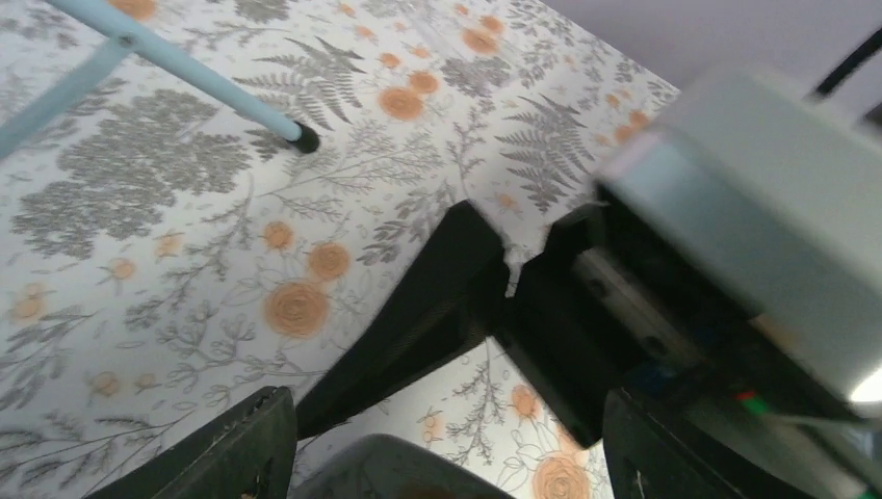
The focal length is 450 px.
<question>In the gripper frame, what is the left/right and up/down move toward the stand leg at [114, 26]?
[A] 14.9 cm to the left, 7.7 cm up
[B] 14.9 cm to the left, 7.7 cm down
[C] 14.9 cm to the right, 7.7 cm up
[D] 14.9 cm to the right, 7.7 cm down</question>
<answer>A</answer>
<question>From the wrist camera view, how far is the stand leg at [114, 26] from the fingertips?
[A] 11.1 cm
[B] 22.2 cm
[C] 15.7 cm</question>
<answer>B</answer>
